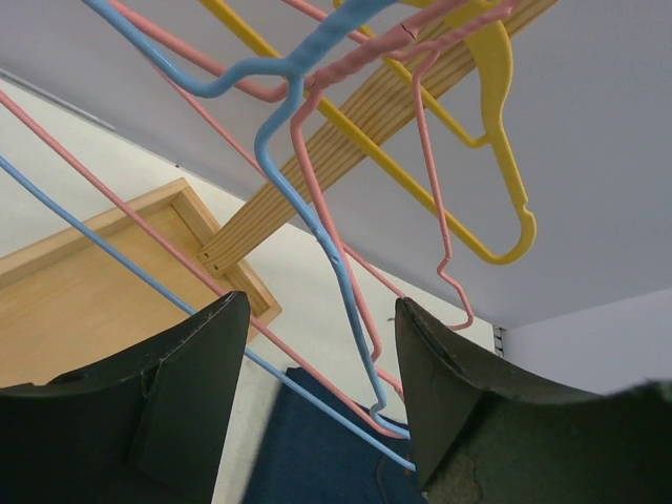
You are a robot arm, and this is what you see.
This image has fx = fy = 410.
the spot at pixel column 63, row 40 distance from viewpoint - 0.487 meters.
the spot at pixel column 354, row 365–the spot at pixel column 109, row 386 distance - 0.667 meters.
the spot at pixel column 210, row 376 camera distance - 0.106 meters.
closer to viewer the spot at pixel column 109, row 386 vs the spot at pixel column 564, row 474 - The spot at pixel column 564, row 474.
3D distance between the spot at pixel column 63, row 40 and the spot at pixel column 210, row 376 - 0.559 meters.
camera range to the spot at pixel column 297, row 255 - 0.718 meters.
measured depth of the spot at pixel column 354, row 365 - 0.707 meters.
